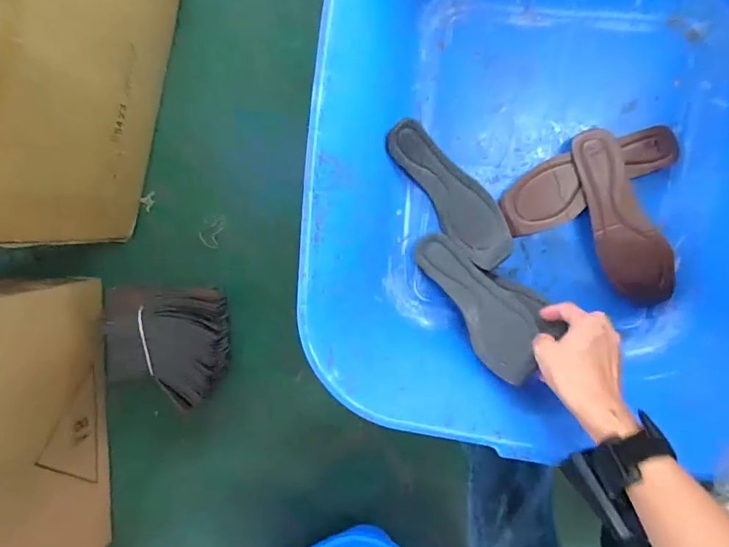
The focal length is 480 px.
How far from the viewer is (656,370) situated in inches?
23.33

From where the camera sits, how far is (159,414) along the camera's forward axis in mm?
1185

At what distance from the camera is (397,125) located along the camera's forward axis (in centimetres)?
56.8

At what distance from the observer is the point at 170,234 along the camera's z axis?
1104 millimetres

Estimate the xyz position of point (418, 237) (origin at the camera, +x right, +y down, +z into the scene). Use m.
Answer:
(0.071, -0.048, 0.626)

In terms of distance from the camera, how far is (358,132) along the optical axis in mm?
536

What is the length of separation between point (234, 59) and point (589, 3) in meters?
0.712

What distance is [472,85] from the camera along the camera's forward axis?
59.8 centimetres

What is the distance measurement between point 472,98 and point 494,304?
260 millimetres

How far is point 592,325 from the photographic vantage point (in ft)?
1.435

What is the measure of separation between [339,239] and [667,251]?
376 millimetres

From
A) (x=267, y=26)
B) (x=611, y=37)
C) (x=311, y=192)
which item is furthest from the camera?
(x=267, y=26)

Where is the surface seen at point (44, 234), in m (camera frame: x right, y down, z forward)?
(-0.577, -0.071, 0.856)

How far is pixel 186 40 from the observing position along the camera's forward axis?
1010 mm

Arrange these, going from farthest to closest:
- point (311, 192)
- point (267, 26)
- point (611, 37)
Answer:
point (267, 26) > point (611, 37) > point (311, 192)

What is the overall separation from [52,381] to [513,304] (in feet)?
3.000

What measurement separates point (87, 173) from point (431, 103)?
66.9 cm

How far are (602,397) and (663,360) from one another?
276mm

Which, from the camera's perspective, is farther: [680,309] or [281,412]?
[281,412]

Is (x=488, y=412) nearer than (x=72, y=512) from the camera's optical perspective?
Yes

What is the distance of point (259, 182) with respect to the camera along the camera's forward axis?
3.622ft

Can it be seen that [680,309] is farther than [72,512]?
No

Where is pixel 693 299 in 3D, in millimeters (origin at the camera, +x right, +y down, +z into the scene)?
(393, 31, 574)
